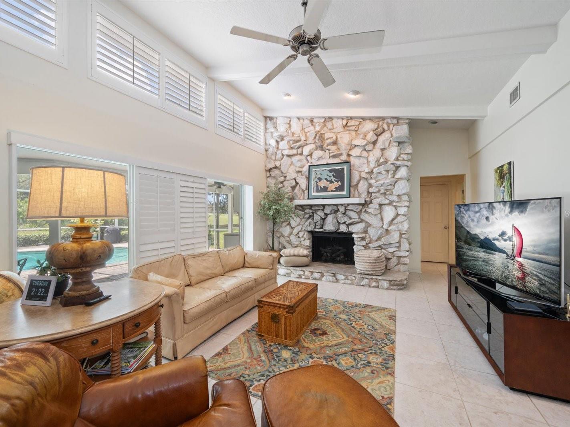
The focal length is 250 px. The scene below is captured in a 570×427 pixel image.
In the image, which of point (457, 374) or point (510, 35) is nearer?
point (457, 374)

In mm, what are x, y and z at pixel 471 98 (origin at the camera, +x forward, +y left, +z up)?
(3946, -2937, 1817)

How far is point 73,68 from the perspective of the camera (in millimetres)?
2162

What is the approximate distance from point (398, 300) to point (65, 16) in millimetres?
4904

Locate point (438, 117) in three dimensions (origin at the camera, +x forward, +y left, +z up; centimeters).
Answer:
(443, -271, 170)

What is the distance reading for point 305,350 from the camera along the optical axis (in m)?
2.35

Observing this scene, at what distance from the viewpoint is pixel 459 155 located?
17.2 ft

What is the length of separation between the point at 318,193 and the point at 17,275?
4.43 metres

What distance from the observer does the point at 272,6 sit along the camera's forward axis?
240 cm

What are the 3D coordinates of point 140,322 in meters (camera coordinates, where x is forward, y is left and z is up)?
(1.42, 0.83, -0.63)

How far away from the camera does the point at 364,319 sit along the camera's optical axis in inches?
119

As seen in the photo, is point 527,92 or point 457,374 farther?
point 527,92

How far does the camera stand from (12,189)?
1828 mm

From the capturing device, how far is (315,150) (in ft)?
17.3

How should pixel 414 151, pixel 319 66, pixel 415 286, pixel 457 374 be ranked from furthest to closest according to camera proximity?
pixel 414 151
pixel 415 286
pixel 319 66
pixel 457 374

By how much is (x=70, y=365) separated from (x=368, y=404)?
1.20m

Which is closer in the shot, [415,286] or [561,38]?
[561,38]

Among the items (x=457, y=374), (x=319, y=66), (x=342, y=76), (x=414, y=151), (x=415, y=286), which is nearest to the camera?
(x=457, y=374)

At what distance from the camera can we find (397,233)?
186 inches

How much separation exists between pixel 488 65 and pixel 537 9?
809mm

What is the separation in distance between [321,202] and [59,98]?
402 centimetres

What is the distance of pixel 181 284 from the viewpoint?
224 centimetres

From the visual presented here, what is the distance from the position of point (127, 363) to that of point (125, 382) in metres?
0.52
